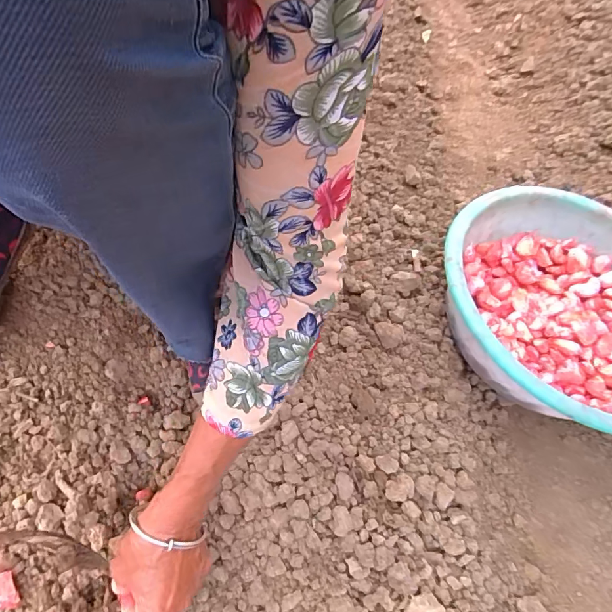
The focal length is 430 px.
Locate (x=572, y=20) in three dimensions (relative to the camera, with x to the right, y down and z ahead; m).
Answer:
(0.513, -0.555, 0.946)

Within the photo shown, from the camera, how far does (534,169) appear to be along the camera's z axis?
76.7 centimetres

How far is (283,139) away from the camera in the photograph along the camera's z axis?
20.7 centimetres

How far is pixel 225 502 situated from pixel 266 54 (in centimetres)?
40.4

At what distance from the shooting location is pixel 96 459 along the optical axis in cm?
42.9

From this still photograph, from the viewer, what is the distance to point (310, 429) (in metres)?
0.470

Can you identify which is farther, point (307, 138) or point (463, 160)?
point (463, 160)

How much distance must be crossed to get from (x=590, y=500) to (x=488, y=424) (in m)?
0.137

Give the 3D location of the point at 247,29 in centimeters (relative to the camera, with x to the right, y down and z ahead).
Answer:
(-2.6, -11.2, 18.1)

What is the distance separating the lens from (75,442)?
436mm

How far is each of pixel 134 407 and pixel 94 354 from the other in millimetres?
86

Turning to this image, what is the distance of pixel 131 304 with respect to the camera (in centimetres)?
52.1

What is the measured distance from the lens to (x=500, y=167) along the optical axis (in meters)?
0.777

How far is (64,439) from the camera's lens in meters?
0.437

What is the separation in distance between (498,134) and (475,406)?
52.8cm

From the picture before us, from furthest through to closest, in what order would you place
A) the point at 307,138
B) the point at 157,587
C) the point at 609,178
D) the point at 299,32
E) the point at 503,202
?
the point at 609,178
the point at 503,202
the point at 157,587
the point at 307,138
the point at 299,32

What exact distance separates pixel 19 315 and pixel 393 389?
0.467m

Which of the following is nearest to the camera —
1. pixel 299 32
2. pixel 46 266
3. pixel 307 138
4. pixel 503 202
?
pixel 299 32

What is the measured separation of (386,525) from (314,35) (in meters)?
0.421

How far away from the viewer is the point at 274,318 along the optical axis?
0.279 meters

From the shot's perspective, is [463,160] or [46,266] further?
[463,160]

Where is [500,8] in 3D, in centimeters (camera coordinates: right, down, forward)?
(40.7, -63.4, 102.0)
